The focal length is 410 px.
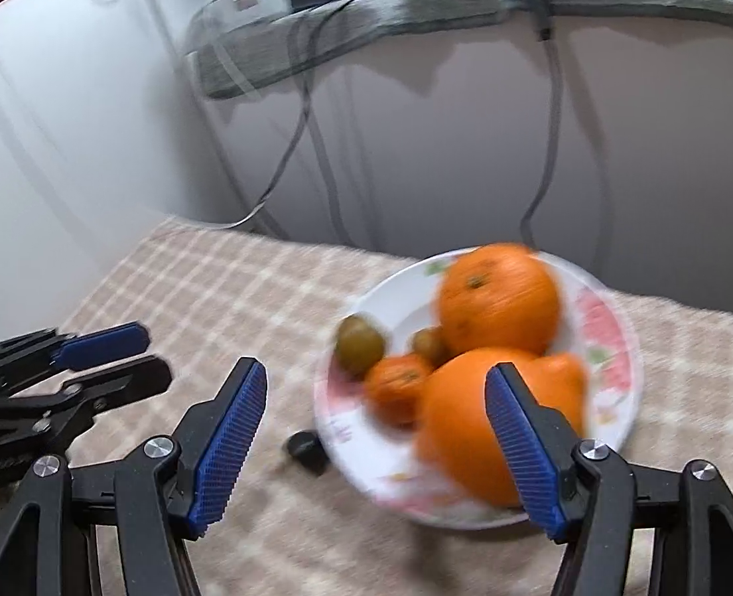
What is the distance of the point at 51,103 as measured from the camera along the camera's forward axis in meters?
0.339

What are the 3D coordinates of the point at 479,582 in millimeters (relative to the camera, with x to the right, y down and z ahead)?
(53, 139, 157)

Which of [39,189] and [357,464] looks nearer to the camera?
[357,464]

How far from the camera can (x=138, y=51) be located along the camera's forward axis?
41.3 centimetres

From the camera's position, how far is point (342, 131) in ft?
1.460

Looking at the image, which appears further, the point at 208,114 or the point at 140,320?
the point at 208,114

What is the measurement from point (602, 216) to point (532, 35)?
19.1 cm

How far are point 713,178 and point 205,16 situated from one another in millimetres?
654

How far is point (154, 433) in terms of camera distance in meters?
0.271

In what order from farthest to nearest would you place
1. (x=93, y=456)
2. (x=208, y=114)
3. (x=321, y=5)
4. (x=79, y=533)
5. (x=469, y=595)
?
1. (x=208, y=114)
2. (x=321, y=5)
3. (x=93, y=456)
4. (x=469, y=595)
5. (x=79, y=533)

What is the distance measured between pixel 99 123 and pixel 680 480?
592 mm

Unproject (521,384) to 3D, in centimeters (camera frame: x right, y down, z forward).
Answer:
(4.1, 2.4, 10.2)

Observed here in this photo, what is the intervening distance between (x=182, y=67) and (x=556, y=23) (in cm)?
49.2

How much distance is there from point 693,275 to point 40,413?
0.530 meters

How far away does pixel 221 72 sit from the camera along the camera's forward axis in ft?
1.443

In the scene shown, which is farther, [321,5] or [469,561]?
[321,5]

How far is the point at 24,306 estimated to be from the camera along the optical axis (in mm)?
369

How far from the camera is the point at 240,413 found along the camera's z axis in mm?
98

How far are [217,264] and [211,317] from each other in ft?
0.254

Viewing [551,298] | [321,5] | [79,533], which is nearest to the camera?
[79,533]

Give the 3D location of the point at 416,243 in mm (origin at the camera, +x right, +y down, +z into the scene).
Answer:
(64, -70, 522)

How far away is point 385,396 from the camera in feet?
0.684

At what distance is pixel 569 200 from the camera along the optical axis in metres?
0.364
